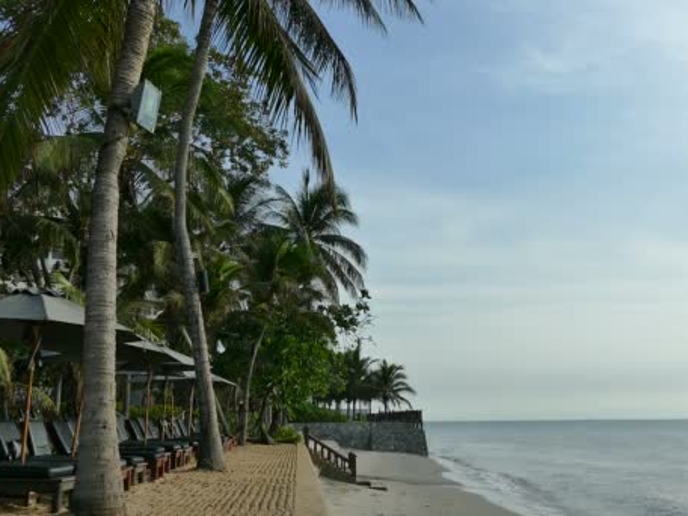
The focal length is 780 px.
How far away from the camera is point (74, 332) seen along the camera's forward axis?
9201mm

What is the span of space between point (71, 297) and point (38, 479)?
972 centimetres

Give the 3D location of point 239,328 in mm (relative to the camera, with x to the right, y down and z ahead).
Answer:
(-3507, 2344, 26178)

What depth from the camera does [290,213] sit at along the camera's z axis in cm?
3072

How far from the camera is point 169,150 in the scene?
1860 centimetres

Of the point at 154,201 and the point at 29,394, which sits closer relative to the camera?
the point at 29,394

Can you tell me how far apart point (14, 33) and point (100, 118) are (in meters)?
12.8

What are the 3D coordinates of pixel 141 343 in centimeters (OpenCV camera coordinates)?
(-242, 102, 934)

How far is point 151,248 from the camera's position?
68.2ft

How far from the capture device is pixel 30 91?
6872 mm

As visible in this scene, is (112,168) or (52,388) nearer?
(112,168)

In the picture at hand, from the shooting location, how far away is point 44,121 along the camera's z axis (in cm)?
731

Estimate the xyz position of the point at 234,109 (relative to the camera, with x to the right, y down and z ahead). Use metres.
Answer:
(-2.65, -3.59, 18.96)

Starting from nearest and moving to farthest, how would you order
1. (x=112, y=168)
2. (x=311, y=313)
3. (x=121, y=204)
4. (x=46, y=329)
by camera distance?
1. (x=112, y=168)
2. (x=46, y=329)
3. (x=121, y=204)
4. (x=311, y=313)

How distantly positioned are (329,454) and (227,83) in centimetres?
1190

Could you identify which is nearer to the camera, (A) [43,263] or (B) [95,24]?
(B) [95,24]

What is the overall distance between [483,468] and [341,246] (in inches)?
736

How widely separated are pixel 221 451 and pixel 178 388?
21431mm

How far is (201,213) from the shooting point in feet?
67.5

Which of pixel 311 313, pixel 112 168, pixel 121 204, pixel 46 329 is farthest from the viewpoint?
pixel 311 313

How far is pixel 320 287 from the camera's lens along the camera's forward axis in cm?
2944

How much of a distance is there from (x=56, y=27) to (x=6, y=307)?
8.59 ft

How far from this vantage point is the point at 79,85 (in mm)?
8873
